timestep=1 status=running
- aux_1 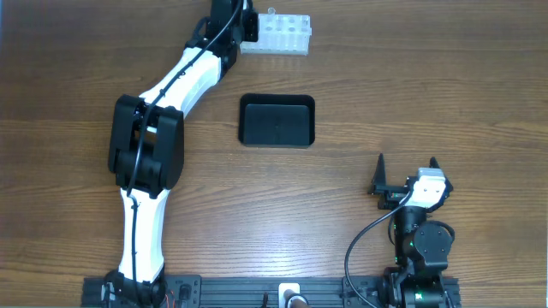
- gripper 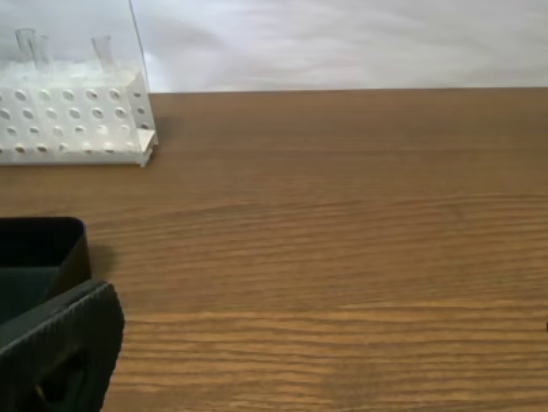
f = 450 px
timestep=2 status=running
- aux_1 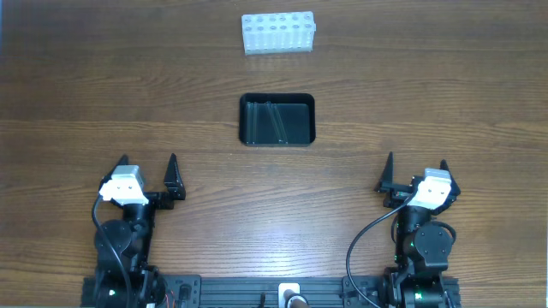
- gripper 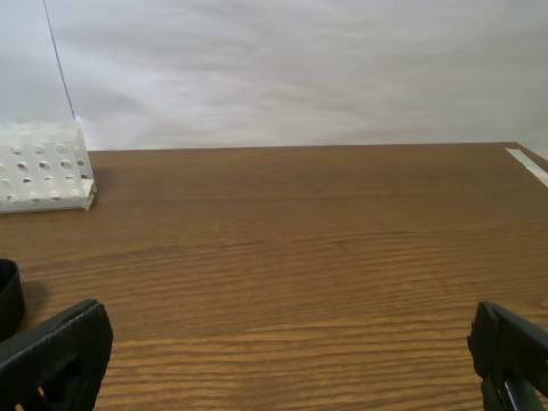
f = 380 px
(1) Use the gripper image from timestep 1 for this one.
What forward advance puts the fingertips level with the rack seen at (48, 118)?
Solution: about 331 millimetres
